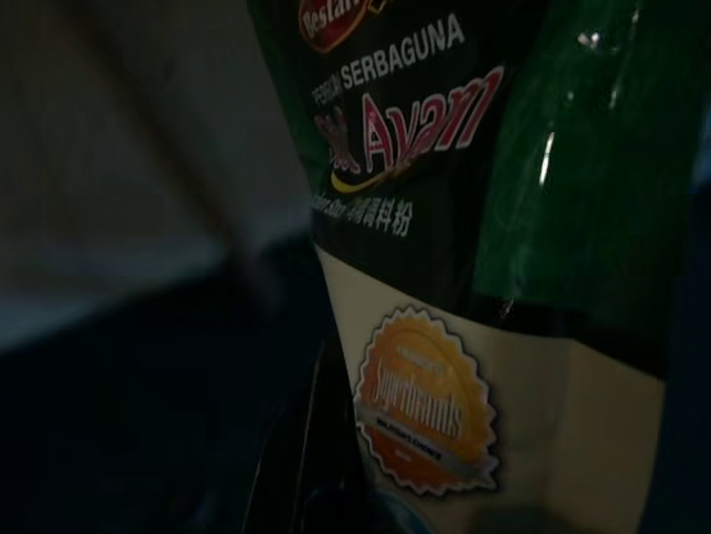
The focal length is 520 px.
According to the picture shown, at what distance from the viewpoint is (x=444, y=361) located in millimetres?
61

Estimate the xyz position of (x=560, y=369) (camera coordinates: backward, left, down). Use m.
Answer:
(-0.061, -0.025, 0.012)

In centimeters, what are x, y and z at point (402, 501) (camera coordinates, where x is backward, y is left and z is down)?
(-6.6, -0.6, 3.0)

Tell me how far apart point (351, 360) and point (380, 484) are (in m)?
0.016

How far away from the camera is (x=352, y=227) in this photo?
0.224 ft

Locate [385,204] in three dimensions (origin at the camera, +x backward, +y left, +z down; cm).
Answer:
(-6.4, -0.4, -0.8)

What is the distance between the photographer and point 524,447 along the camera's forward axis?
0.062 metres

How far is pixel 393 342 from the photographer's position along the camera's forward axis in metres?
0.064

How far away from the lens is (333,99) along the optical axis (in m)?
0.069

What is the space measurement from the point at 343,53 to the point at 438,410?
0.151 feet

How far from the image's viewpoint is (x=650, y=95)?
0.056m

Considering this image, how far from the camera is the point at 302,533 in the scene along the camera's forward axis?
0.062 metres

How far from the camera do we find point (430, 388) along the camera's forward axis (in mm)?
62

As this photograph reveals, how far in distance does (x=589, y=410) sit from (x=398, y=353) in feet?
0.079

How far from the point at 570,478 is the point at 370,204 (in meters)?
0.042

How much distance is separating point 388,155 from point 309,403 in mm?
34

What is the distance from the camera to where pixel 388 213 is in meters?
0.063
